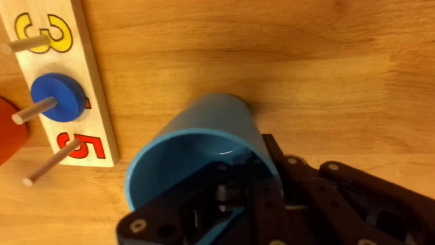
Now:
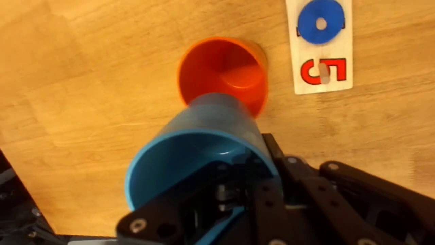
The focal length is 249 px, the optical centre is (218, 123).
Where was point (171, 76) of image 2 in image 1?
out of view
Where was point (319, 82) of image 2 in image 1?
[80, 156]
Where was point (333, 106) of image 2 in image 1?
[109, 177]
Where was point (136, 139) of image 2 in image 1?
out of view
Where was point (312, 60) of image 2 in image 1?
[66, 133]
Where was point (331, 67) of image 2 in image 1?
[87, 144]
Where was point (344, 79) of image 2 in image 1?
[104, 157]
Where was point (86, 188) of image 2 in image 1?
out of view
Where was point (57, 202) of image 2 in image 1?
out of view
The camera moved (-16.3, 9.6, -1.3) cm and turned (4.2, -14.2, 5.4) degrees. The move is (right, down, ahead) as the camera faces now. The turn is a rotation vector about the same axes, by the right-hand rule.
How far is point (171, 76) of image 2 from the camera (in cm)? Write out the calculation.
In image 1: out of view, so can't triangulate
Depth by eye ≈ 31.6 cm
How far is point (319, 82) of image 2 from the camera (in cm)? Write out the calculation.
In image 1: (80, 156)
Lens distortion: small
With the camera's turn undone = (80, 156) rotated by (-4.2, 14.2, -5.4) degrees = (155, 180)
Shift in x = 155 − 319 = -164 px
Pixels from centre = 155 − 218 = -63 px
Depth = (focal length × move right − pixels from centre × move ahead) / shift = (249 × (-16.3) − (-63) × (-1.3)) / (-164) = (-4058.7 − 81.9) / (-164) = -4140.6 / (-164) = 25.2 cm
